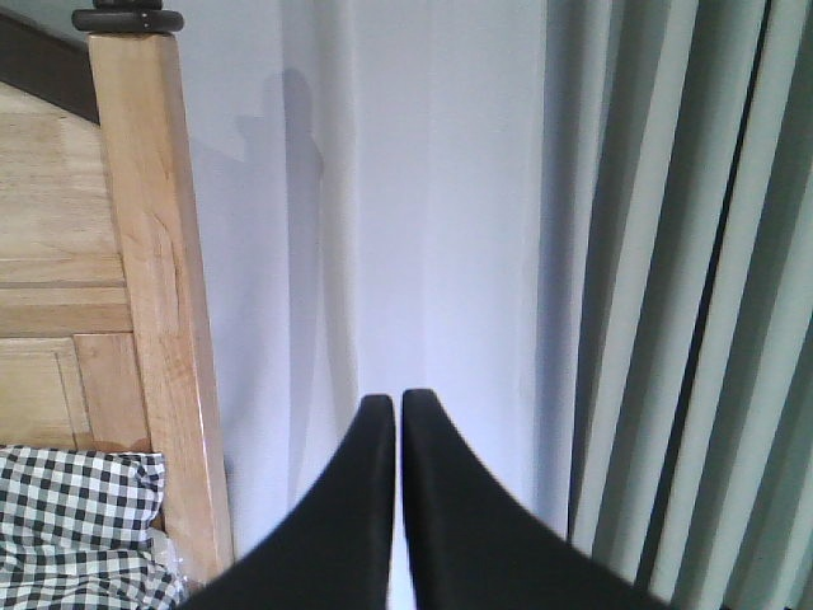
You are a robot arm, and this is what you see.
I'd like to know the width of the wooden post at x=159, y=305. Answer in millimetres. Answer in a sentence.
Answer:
Side to side, the width of the wooden post at x=159, y=305 is about 75 millimeters.
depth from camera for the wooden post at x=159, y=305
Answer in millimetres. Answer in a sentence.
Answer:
Measured from the camera, the wooden post at x=159, y=305 is 649 millimeters away.
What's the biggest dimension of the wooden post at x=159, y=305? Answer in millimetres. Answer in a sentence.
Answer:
Along its longest axis, the wooden post at x=159, y=305 measures 607 millimeters.
